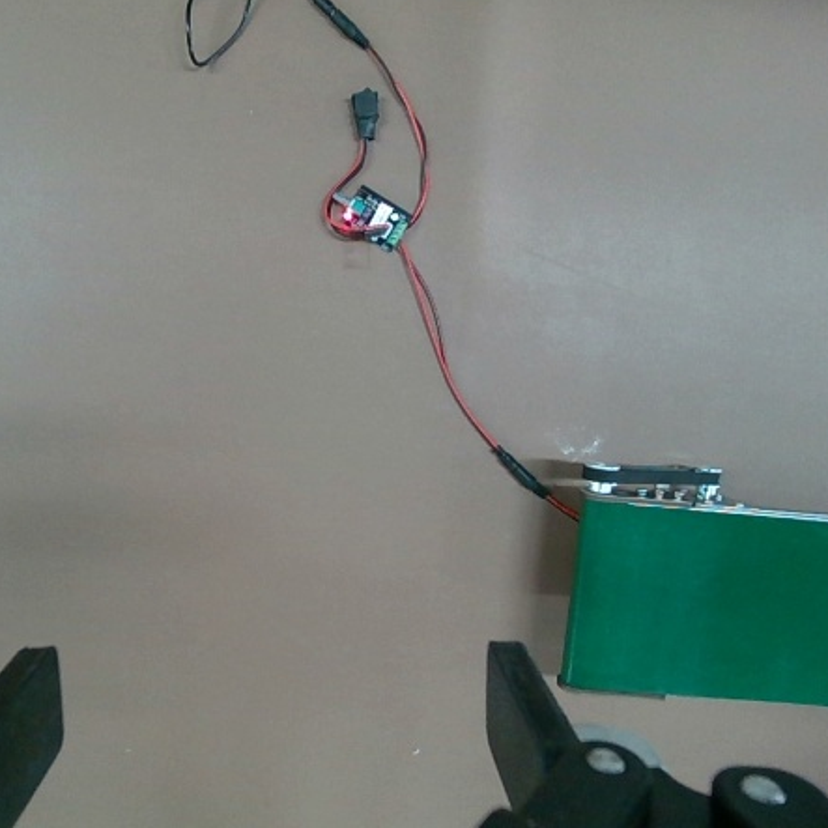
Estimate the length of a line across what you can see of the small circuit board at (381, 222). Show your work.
Actual size ≈ 5.0 cm
Edge pixels: (350, 202), (402, 235)
Size in the image = sqrt((402 - 350)^2 + (235 - 202)^2) = 62 px
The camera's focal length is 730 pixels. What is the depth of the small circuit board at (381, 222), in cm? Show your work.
Distance = focal length * actual size / size in the image = 730 * 5.0 / 62 = 58.9 cm
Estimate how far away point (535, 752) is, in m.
0.115
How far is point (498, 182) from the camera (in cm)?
59.3
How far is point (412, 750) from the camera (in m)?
0.636
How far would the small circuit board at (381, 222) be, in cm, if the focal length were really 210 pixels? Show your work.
Distance = focal length * actual size / size in the image = 210 * 5.0 / 62 = 16.9 cm
